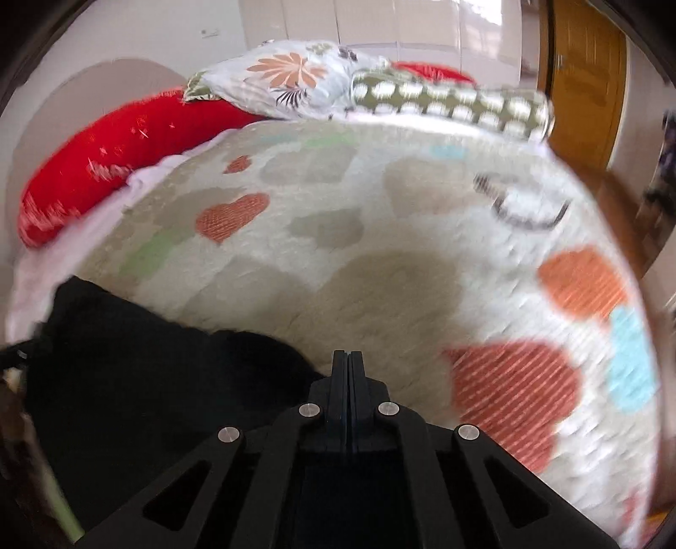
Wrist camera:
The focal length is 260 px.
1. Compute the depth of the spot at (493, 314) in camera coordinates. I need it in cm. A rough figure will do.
Roughly 14 centimetres
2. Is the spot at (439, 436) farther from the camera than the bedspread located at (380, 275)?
No
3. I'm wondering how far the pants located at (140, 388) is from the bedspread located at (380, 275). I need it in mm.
Roughly 184 millimetres
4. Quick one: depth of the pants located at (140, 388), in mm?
Roughly 123 millimetres
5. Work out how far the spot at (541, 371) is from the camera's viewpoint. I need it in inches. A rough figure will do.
Roughly 5 inches
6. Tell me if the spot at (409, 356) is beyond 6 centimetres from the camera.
Yes
